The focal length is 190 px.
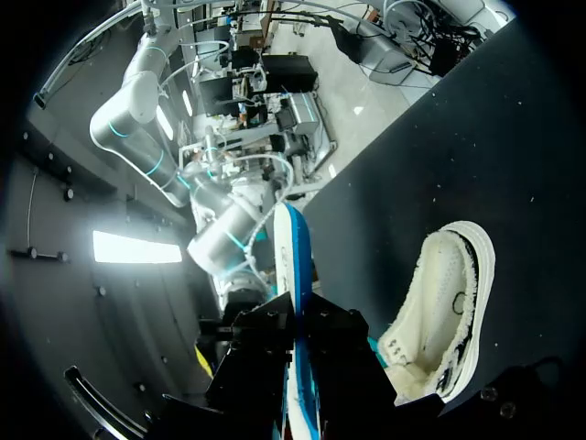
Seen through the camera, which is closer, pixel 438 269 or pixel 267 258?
pixel 438 269

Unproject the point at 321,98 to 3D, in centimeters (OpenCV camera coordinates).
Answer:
(20.7, -133.1, 167.3)

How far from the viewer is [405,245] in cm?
24.3

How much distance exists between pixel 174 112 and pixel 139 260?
5.22 meters

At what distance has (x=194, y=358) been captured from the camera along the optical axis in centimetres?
360.7

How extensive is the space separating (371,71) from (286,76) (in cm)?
134.3

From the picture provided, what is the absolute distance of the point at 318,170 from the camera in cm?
225.0

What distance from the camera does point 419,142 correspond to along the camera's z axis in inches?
6.85

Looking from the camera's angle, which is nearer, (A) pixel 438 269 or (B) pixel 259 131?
(A) pixel 438 269

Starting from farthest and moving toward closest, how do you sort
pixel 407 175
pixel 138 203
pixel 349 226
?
pixel 138 203
pixel 349 226
pixel 407 175

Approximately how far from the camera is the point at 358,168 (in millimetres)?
308

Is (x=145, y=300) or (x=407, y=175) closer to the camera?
(x=407, y=175)

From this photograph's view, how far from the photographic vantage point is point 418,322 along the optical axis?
0.557ft

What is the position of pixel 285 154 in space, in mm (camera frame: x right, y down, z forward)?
(-207, -913, 2302)

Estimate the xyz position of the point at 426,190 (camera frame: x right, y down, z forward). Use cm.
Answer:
(14.3, -4.3, 18.7)

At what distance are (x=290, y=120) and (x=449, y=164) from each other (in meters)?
1.86

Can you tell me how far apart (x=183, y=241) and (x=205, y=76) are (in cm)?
514.5

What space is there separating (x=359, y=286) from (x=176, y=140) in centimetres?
656.0

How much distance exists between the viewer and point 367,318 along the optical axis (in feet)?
1.27

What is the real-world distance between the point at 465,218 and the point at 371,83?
134.2cm

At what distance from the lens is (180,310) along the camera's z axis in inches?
160.42

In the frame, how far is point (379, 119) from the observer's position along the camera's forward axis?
3.536 feet

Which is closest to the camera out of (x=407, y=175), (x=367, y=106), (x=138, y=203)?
(x=407, y=175)
